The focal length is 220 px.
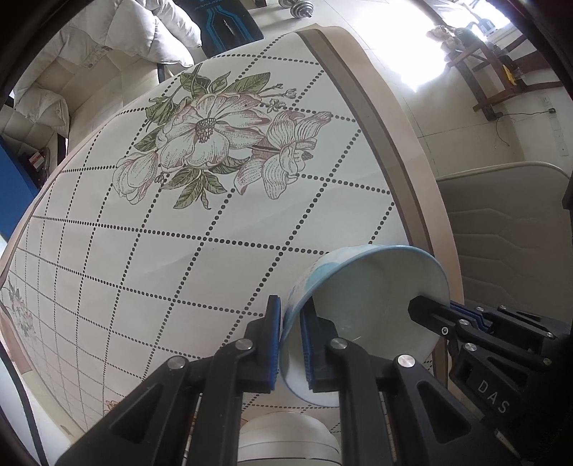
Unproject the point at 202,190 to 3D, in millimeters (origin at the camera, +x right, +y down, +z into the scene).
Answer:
(-67, -42, 159)

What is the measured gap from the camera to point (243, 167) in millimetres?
160

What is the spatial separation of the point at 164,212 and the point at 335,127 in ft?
0.516

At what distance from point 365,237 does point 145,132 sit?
21.7 centimetres

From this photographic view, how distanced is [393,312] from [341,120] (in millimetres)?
163

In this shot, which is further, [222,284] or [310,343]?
[222,284]

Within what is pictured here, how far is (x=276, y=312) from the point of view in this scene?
4.07 inches

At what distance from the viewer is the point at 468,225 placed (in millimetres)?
308

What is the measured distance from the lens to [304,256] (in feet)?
0.558

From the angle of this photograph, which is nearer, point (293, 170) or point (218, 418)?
point (218, 418)

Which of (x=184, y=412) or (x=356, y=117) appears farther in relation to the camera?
(x=356, y=117)

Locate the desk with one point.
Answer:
[143, 250]

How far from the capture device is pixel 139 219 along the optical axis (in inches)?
6.25

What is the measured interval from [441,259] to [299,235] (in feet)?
0.469

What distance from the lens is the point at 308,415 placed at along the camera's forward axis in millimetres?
191

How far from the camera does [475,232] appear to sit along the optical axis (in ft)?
0.977

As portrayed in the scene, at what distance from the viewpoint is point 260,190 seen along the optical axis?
0.162 meters

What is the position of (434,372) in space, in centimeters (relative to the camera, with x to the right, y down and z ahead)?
(18.5, 16.3, 19.6)
